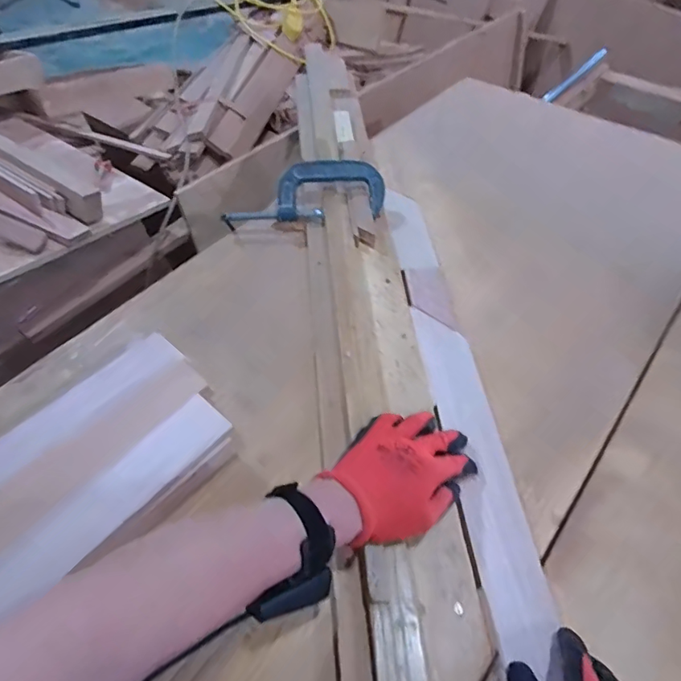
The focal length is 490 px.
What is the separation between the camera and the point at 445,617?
445 mm

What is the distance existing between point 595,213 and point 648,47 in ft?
4.260

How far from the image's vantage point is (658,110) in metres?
1.448

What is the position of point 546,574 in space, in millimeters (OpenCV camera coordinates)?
(200, 227, 488)

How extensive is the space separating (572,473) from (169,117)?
1.347 meters

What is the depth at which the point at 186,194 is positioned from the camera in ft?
3.642

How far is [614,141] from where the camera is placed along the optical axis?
1.010m

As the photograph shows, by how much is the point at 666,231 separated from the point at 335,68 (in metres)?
0.758

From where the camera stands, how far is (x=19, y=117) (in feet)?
4.093

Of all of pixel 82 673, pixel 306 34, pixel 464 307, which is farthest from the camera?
pixel 306 34

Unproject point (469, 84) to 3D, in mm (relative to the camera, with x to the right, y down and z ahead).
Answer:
(298, -597, 1131)

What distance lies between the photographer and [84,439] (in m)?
0.504

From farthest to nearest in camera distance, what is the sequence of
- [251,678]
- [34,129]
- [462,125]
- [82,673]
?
[34,129] → [462,125] → [251,678] → [82,673]

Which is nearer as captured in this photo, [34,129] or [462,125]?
[462,125]

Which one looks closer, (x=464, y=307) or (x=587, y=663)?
(x=587, y=663)

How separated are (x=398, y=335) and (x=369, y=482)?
0.253 m

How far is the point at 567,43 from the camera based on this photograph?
229.7cm

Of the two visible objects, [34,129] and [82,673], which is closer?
[82,673]

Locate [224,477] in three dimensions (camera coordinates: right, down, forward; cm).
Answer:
(-12.9, 15.1, 54.3)

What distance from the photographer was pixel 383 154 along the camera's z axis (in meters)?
0.970

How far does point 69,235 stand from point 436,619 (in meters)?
0.875

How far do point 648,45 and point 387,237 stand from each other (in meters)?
1.645

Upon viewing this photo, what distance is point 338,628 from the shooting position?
17.23 inches
